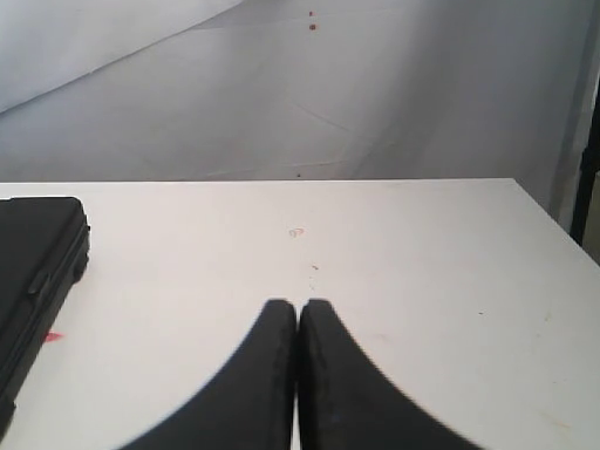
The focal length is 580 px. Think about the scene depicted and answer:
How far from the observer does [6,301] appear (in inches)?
14.97

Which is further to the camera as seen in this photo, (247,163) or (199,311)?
(247,163)

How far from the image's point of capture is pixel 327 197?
668mm

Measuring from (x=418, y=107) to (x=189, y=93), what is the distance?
0.383 meters

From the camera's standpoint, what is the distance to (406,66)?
3.093ft

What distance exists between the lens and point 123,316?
46.2cm

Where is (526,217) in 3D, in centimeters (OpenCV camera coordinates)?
(24.6, -0.9, 63.4)

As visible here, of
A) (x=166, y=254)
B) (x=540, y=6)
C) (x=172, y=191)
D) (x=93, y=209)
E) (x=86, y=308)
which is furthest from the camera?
(x=540, y=6)

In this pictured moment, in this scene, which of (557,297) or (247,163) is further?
(247,163)

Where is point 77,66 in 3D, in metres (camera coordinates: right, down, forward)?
(-0.344, -0.246, 0.888)

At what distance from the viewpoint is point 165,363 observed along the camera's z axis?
0.415 metres

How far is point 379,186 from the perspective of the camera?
0.698 metres

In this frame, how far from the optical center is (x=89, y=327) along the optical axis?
44.9 cm

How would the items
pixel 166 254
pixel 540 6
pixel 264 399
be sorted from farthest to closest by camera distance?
1. pixel 540 6
2. pixel 166 254
3. pixel 264 399

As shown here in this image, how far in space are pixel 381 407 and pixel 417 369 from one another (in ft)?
1.169

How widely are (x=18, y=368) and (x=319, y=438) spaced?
35.6 cm

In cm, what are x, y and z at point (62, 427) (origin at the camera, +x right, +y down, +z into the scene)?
(-14.7, 12.5, 36.3)

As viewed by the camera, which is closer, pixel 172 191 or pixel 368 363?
pixel 368 363

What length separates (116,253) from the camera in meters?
0.545

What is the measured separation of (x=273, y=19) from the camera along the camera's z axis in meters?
0.891

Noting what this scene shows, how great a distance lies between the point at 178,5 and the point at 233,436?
88.8 cm

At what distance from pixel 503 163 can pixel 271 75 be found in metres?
0.444

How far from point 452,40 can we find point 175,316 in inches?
27.16
